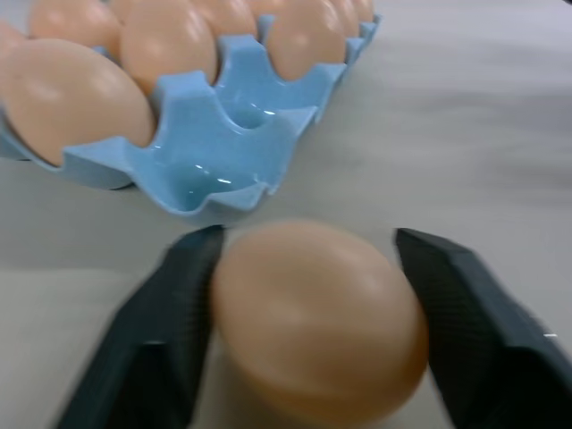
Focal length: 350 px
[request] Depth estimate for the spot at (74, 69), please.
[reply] 11.1 centimeters
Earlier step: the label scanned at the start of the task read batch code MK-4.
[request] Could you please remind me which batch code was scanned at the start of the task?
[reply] The batch code scanned at the start was MK-4.
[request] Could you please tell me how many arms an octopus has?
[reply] An octopus has eight arms.
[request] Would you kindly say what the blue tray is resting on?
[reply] The blue tray is resting on a pale grey surface.
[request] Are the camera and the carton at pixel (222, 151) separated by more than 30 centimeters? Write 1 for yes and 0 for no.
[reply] 0
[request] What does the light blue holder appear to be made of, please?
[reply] Shiny plastic or ceramic
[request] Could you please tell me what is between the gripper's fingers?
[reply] A brown egg
